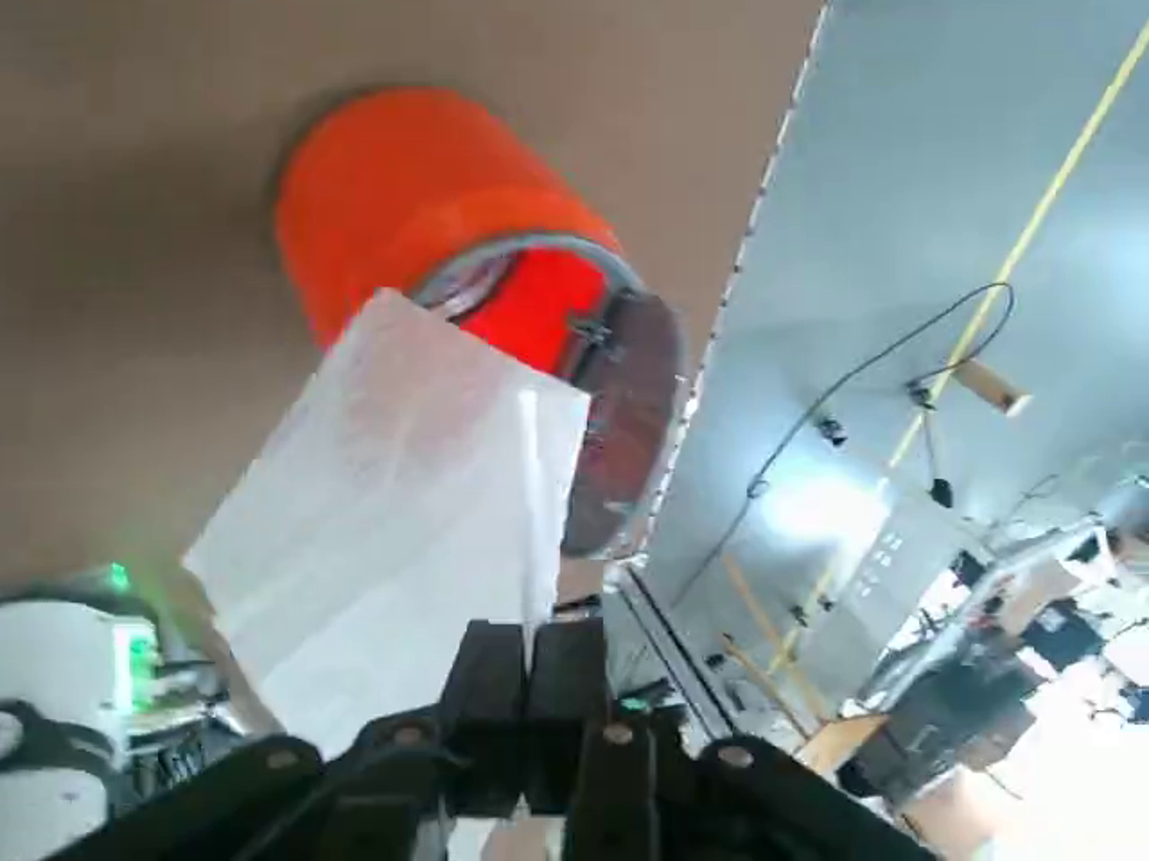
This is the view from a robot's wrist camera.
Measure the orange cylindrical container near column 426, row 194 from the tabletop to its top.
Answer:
8.1 inches.
